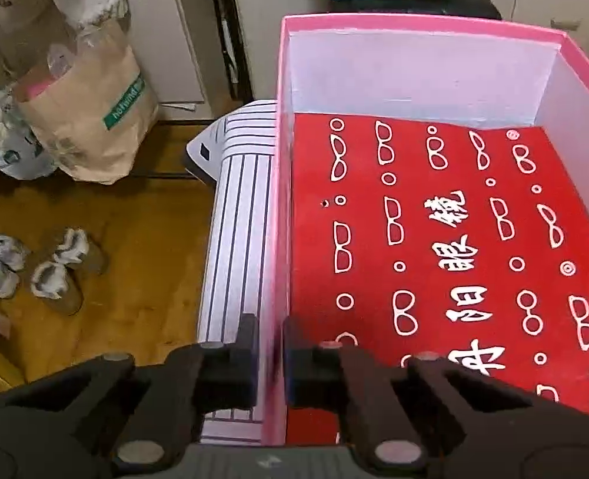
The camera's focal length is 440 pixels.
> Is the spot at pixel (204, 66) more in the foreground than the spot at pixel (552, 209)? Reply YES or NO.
NO
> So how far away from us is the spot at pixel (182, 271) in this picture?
1053 mm
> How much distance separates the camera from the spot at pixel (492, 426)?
65 mm
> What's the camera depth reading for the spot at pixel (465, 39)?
257 mm
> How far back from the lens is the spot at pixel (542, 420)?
64 mm
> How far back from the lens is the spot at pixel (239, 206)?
301 mm
